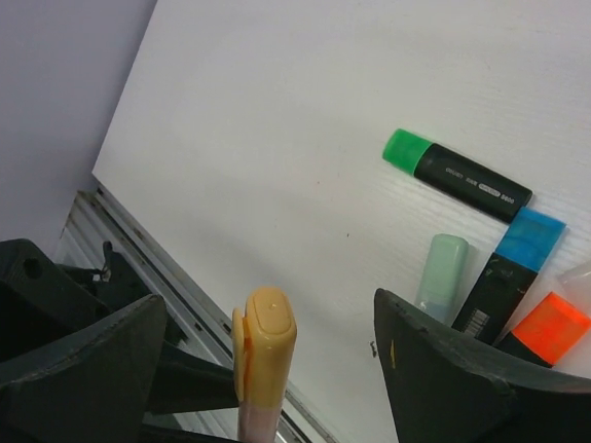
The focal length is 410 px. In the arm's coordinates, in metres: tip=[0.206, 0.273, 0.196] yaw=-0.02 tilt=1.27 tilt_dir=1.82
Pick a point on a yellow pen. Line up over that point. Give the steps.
Yellow pen: at (265, 333)
Where the gripper would land: (440, 332)
Gap right in the image: about 0.013 m (measured in the arm's xy plane; from this camera angle, the point appears left of the landing spot)
Gap up in the image: about -0.013 m
Image right, in the arm's axes = (cos(yaw), sin(yaw)) = (cos(-0.02), sin(-0.02)) = (1.000, -0.020)
Image up, in the arm's axes = (-sin(yaw), cos(yaw)) = (0.020, 1.000)
Move = gap right * image right + gap up * image up = 0.013 * (1.000, -0.020) + (-0.013) * (0.020, 1.000) = (0.013, -0.013) m
New position = tip + move = (0.206, 0.273) + (0.013, -0.013) = (0.219, 0.260) m
Length of the move = sqrt(0.013^2 + (-0.013)^2) = 0.018 m
Lined up to begin with (within 0.02 m)? 0.018 < 0.02, so yes
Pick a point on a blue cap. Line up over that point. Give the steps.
Blue cap: at (532, 233)
Where the gripper would land: (440, 332)
Gap right in the image: about 0.066 m
Gap up in the image: about 0.052 m
Image right, in the arm's axes = (cos(yaw), sin(yaw)) = (cos(-0.02), sin(-0.02)) = (1.000, -0.020)
Image up, in the arm's axes = (-sin(yaw), cos(yaw)) = (0.020, 1.000)
Move = gap right * image right + gap up * image up = 0.066 * (1.000, -0.020) + 0.052 * (0.020, 1.000) = (0.067, 0.051) m
New position = tip + move = (0.206, 0.273) + (0.067, 0.051) = (0.273, 0.324) m
Length of the move = sqrt(0.067^2 + 0.051^2) = 0.084 m
Lined up to begin with (within 0.02 m)? 0.084 >= 0.02, so no
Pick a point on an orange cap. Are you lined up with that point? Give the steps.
Orange cap: at (555, 324)
Where the gripper would land: (440, 332)
Gap right in the image: about 0.068 m
Gap up in the image: about -0.002 m
Image right, in the arm's axes = (cos(yaw), sin(yaw)) = (cos(-0.02), sin(-0.02)) = (1.000, -0.020)
Image up, in the arm's axes = (-sin(yaw), cos(yaw)) = (0.020, 1.000)
Move = gap right * image right + gap up * image up = 0.068 * (1.000, -0.020) + (-0.002) * (0.020, 1.000) = (0.068, -0.003) m
New position = tip + move = (0.206, 0.273) + (0.068, -0.003) = (0.274, 0.270) m
Length of the move = sqrt(0.068^2 + (-0.003)^2) = 0.068 m
Lined up (within 0.02 m)? 0.068 >= 0.02, so no
